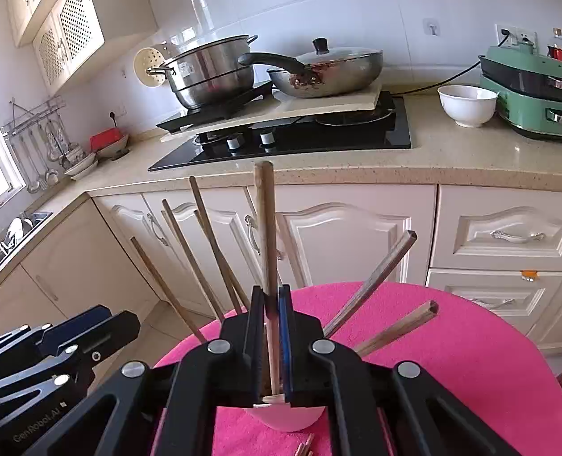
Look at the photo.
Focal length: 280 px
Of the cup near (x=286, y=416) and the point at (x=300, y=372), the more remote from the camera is the cup near (x=286, y=416).
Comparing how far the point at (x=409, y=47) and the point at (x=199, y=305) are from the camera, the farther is the point at (x=199, y=305).
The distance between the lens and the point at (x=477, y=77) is 65.6 cm.
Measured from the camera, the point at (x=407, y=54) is 72.6 cm away.
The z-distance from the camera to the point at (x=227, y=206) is 68.1 cm.
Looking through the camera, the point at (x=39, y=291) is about 74.4 cm away.
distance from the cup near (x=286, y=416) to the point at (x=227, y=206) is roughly 54.8 cm
